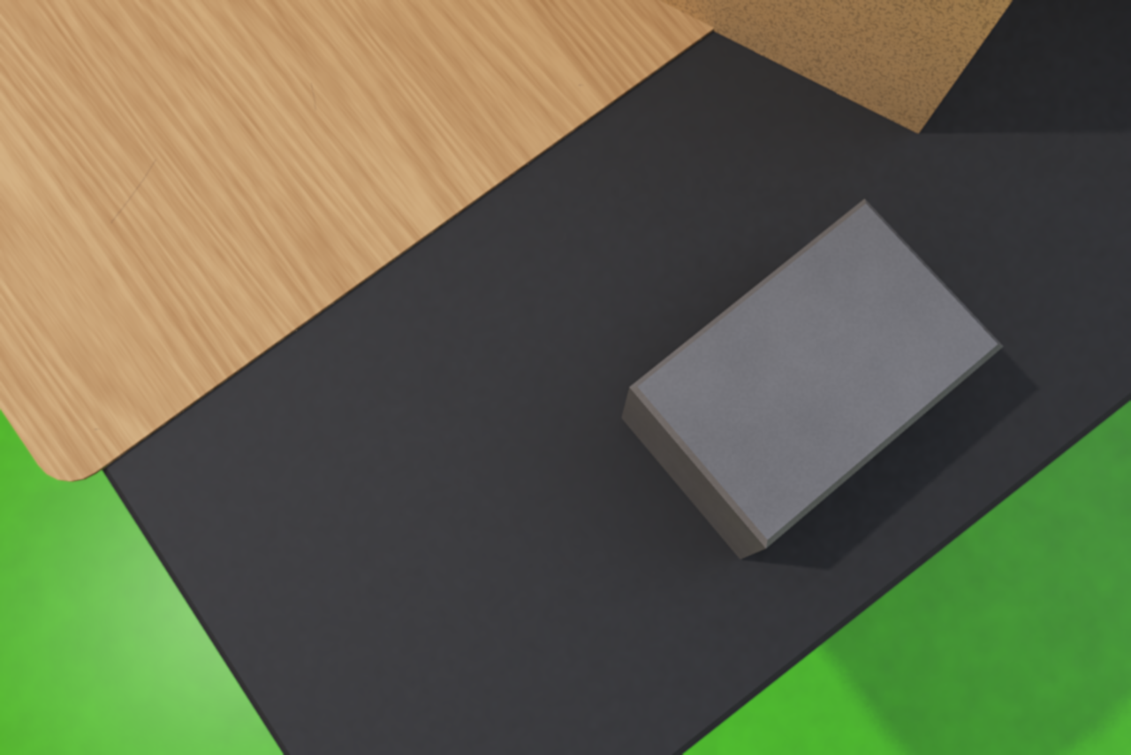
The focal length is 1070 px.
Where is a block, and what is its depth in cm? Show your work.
Location: (806, 379)
Endpoints: (678, 484), (931, 270)
Size in pixels = √((931 - 678)² + (484 - 270)²) = 331 px
Real size ≈ 8.4 cm
Depth = focal length · real size / size in pixels = 1070 · 8.4 / 331 = 27.2 cm
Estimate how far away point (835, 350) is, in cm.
26.4
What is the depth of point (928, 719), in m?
1.012
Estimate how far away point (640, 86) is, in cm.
32.5
